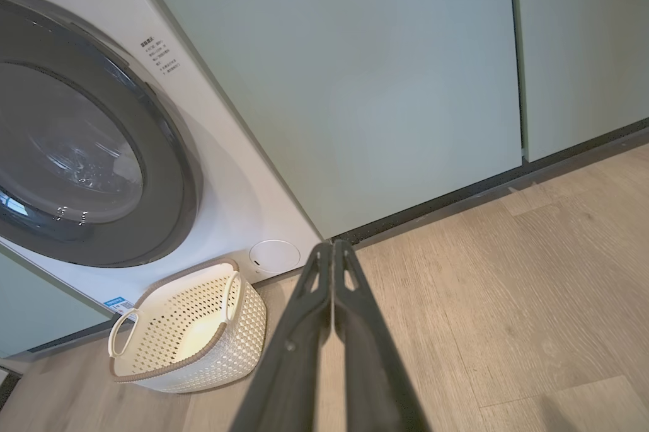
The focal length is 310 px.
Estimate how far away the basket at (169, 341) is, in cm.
57.9
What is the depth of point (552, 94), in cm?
47.4
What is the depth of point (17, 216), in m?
0.532
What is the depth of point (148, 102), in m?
0.399
